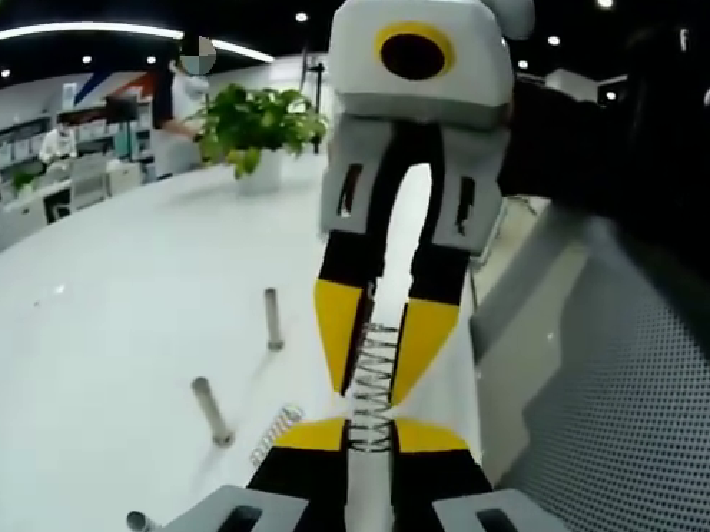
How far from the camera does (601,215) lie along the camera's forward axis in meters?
0.189

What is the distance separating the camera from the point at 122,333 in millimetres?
253

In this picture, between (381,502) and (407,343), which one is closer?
(407,343)

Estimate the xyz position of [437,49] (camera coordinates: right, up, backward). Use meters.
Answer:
(0.027, 0.076, -0.083)

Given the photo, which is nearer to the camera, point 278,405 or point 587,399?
point 587,399

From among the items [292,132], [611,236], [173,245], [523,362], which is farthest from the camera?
[292,132]

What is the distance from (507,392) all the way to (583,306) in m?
0.095

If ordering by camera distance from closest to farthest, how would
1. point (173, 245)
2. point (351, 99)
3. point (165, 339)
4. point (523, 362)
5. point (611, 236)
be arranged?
point (351, 99), point (611, 236), point (523, 362), point (165, 339), point (173, 245)

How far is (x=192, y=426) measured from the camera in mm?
175

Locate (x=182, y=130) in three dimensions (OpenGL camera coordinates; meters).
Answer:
(-0.847, 0.657, -1.195)

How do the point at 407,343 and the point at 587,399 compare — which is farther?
the point at 587,399

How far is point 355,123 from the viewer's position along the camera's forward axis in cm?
13.6

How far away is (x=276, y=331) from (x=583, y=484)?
0.261m

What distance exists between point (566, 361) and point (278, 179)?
816mm

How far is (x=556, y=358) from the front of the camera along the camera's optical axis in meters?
0.183

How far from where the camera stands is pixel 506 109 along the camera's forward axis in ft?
0.350

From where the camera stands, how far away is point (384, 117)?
134 mm

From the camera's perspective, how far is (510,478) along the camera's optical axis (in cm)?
15.4

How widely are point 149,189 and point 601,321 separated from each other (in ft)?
4.295

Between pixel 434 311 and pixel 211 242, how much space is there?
473 mm

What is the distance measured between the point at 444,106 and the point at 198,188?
1025 mm

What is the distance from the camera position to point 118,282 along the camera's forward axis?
34.6 centimetres

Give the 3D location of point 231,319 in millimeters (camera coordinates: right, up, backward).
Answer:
(-131, -55, -298)
